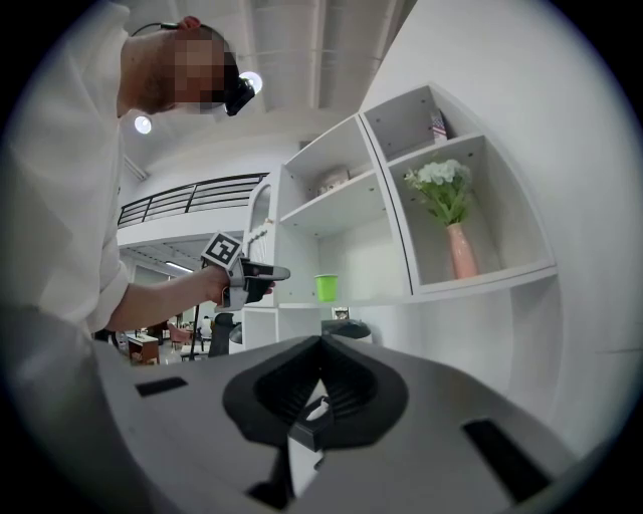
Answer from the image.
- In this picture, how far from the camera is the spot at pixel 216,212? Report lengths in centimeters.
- About 225.7 centimeters
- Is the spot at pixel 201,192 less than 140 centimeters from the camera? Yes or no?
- No
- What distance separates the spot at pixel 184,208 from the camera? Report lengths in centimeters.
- About 247.0 centimeters
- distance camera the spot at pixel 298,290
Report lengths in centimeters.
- About 57.4 centimeters
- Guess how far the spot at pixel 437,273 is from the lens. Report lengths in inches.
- About 17.0 inches
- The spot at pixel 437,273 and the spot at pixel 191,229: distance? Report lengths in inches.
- About 129.1 inches
